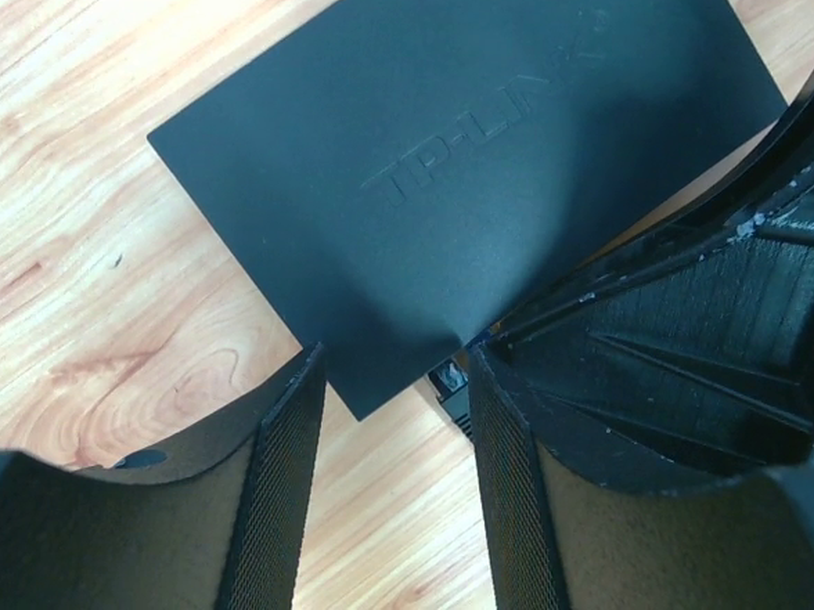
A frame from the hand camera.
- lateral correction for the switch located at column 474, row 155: Right
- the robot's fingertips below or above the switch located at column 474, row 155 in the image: Below
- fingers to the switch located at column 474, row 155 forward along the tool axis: 0.04 meters
